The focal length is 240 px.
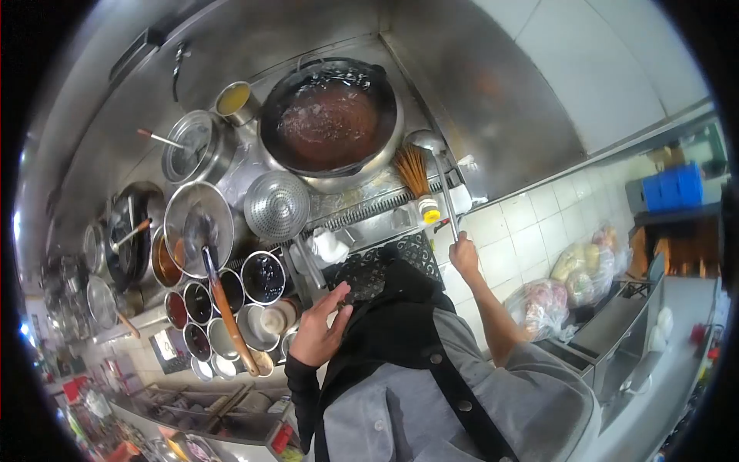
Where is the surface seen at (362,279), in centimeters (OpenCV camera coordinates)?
(-8.5, 27.8, 153.4)

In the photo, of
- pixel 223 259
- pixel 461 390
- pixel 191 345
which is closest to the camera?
pixel 461 390

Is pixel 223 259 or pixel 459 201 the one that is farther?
pixel 459 201

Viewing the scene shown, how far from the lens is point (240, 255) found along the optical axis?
66.4cm

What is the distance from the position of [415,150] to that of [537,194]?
55.13 inches

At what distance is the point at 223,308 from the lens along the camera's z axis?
1.897ft

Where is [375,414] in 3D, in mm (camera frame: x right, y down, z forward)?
(0, 189, 201)

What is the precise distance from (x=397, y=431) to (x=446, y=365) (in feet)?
0.327

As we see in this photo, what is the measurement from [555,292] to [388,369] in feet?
5.380

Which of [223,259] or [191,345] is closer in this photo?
[223,259]

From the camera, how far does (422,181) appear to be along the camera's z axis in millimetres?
737

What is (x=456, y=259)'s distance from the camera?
0.644 meters

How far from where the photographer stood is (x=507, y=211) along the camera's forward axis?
154.8cm

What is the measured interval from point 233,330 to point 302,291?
268 mm

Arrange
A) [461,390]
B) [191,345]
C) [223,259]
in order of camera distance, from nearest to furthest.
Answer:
[461,390], [223,259], [191,345]

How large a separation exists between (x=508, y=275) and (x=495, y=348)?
134.5 centimetres

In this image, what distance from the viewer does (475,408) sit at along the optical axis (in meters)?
0.169

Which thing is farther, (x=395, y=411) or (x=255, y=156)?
(x=255, y=156)

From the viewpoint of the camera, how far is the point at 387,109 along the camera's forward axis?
729mm

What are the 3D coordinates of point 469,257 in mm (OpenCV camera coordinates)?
(264, 58, 628)

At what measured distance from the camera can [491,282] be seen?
1561 millimetres

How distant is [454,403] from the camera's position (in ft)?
0.597

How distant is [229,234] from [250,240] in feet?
0.457
